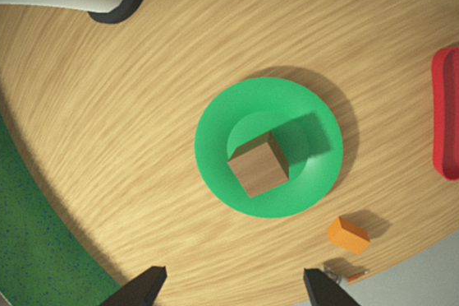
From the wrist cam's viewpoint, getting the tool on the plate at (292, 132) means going up.
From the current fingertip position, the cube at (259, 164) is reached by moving 16 mm right, 33 mm up and 119 mm forward.
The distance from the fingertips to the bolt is 260 mm.
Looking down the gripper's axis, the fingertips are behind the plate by 152 mm.
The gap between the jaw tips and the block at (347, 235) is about 201 mm.
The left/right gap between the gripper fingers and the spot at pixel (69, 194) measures 330 mm left.
